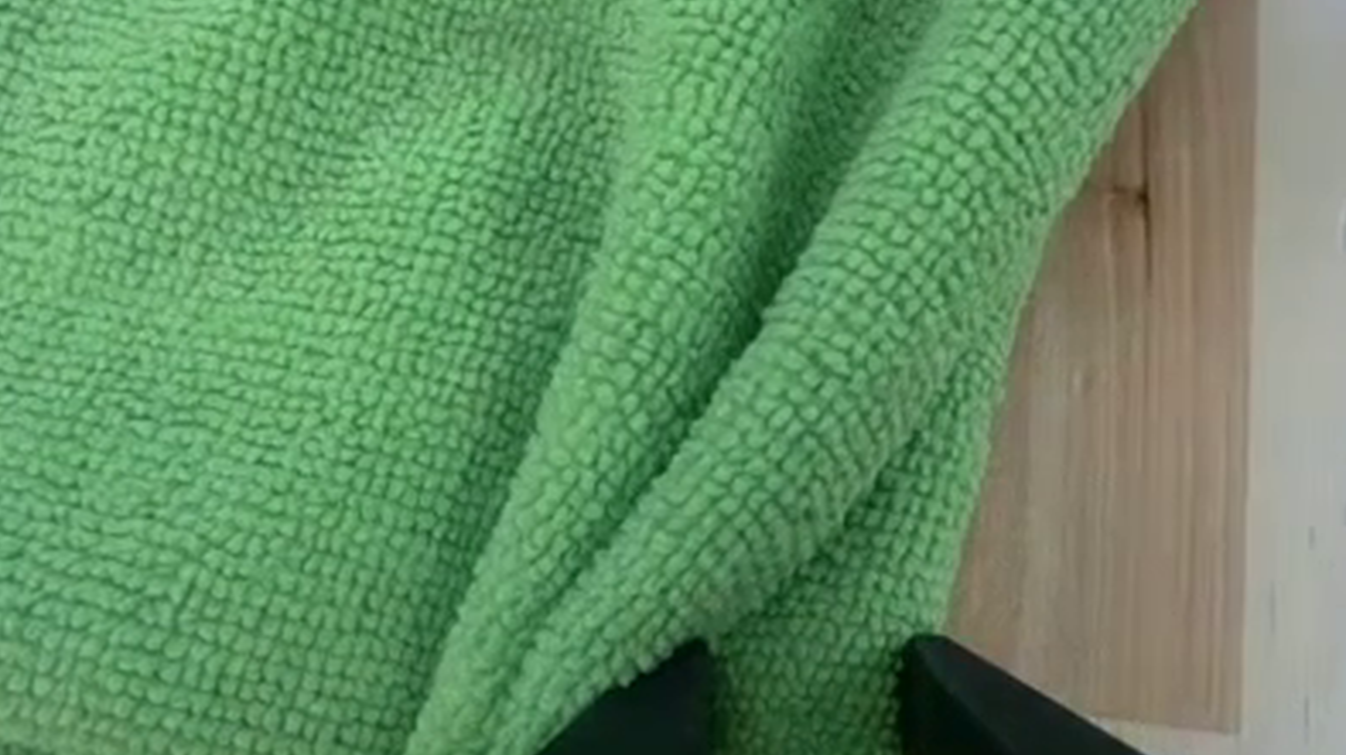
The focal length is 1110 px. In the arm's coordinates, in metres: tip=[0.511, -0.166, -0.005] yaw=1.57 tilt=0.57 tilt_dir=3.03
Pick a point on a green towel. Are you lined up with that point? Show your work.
Green towel: at (780, 640)
Spot straight below the gripper: (786, 691)
Offset right in the picture ≈ 0.000 m
Offset up in the picture ≈ 0.005 m
Picture right, in the arm's axes = (cos(yaw), sin(yaw)) = (cos(1.57), sin(1.57)) = (0.001, 1.000)
Picture up, in the arm's axes = (-sin(yaw), cos(yaw)) = (-1.000, 0.001)
Move = offset right × picture right + offset up × picture up = 0.000 × (0.001, 1.000) + 0.005 × (-1.000, 0.001) = (-0.005, 0.000) m
Goal = tip + move = (0.511, -0.166) + (-0.005, 0.000) = (0.506, -0.166) m
Length of the move = √((-0.005)² + 0.000²) = 0.005 m
Lined up (within 0.02 m)? 0.005 < 0.02, so yes
